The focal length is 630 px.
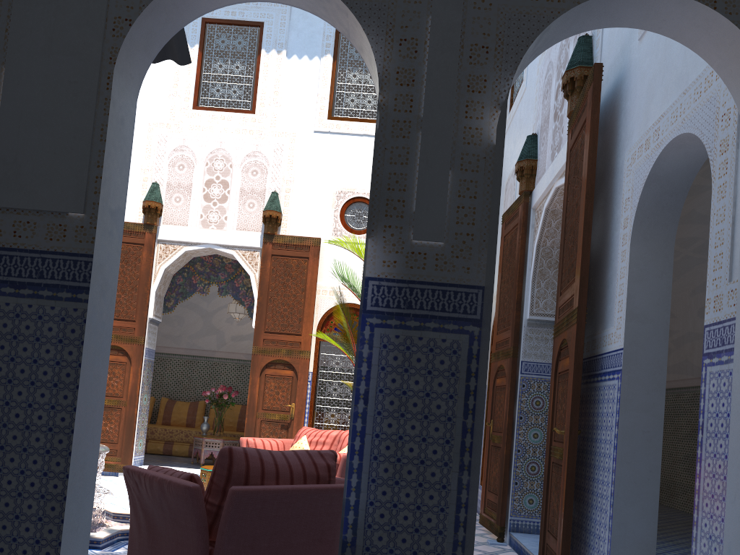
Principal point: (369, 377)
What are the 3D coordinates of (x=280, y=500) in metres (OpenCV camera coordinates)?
(-0.33, 0.45, 2.31)

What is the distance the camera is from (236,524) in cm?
221

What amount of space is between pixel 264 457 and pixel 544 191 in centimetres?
284

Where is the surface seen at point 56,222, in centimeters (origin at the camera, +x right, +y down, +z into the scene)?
(-83, -41, 168)

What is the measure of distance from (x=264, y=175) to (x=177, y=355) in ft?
10.6

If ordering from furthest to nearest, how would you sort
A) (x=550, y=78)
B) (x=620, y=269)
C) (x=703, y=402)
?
(x=550, y=78) > (x=620, y=269) > (x=703, y=402)

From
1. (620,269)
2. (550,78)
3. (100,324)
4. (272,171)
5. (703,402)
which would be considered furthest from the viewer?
(272,171)

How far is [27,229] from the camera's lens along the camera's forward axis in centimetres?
168

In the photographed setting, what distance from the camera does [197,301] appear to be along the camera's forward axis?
8.69 metres

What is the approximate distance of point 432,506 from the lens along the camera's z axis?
5.30 feet

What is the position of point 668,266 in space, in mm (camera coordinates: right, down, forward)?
(1225, -456, 2595)

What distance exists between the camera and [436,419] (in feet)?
5.34

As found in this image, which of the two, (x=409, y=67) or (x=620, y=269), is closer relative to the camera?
(x=409, y=67)

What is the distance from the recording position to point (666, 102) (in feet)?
7.78

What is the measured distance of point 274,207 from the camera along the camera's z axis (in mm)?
6272

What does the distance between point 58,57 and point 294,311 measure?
4569 millimetres

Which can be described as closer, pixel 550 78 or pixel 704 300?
pixel 550 78

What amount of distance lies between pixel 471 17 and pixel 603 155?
1632 millimetres

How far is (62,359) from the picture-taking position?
1.66 m

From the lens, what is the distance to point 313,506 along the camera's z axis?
243 cm

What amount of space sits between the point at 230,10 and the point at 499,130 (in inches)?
239

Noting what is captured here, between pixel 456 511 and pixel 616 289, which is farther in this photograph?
pixel 616 289

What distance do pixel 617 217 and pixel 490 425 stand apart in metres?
2.37
